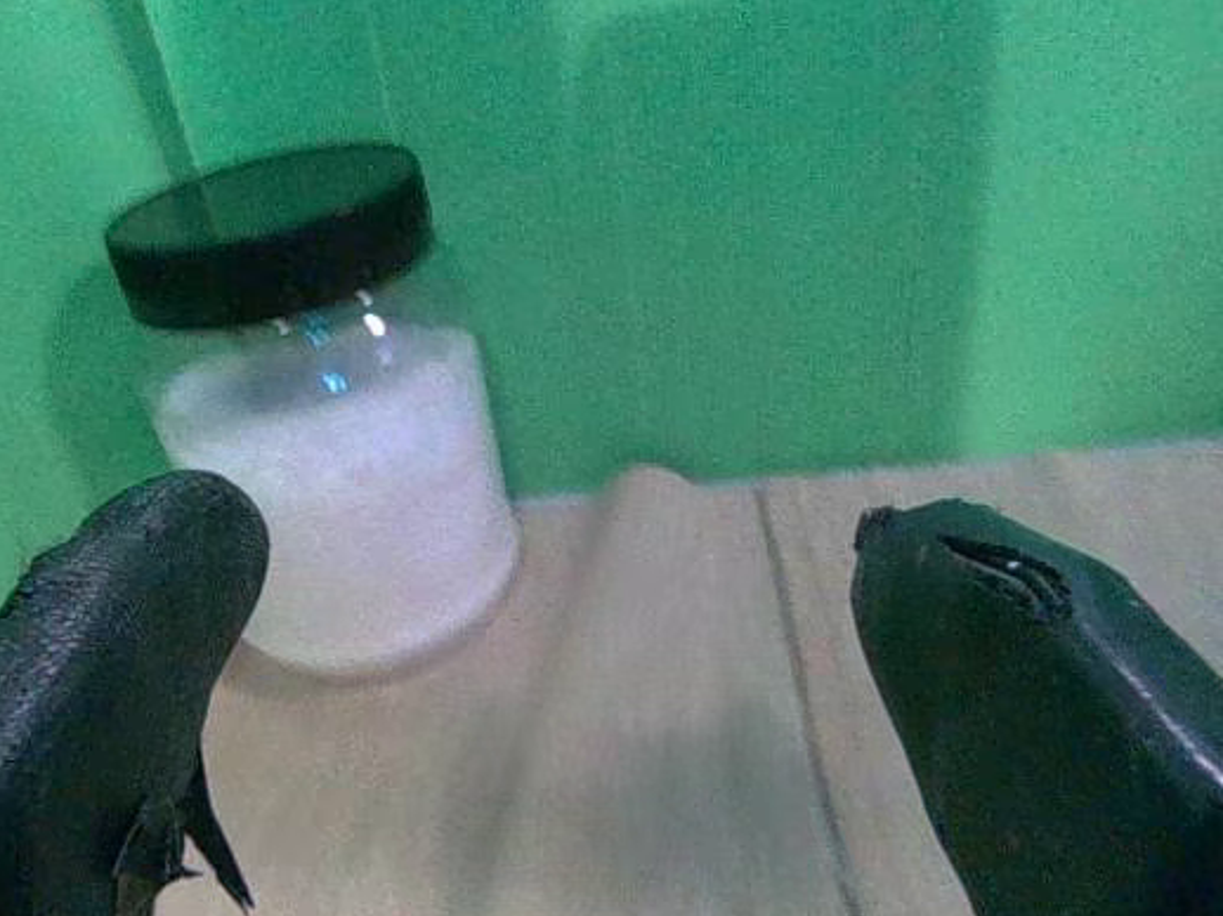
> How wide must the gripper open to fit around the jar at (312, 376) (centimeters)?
Approx. 11 centimetres.
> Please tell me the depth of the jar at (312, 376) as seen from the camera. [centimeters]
Approx. 28 centimetres.
